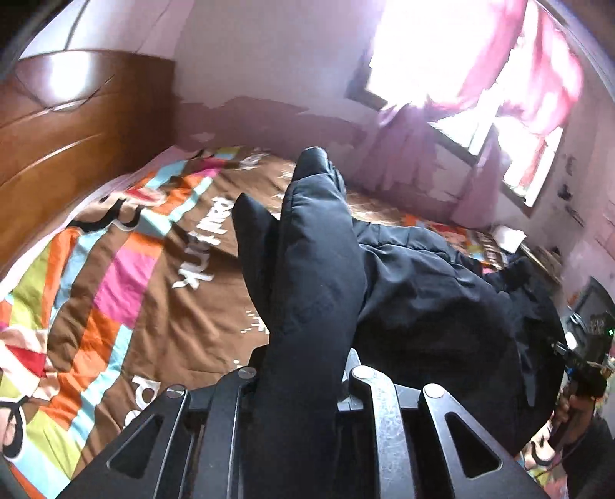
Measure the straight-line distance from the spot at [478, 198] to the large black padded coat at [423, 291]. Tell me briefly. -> It comes to 1.450 m.
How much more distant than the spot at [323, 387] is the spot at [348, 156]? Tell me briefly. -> 1.008 m.
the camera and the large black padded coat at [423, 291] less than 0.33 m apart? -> yes
